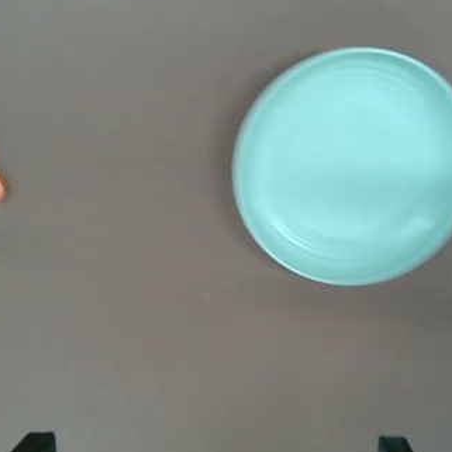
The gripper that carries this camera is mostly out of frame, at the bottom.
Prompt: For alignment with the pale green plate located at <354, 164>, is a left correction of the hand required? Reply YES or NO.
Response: NO

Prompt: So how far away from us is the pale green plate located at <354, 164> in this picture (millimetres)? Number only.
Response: 467

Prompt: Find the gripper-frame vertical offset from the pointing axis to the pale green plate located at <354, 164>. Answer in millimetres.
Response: up: 97

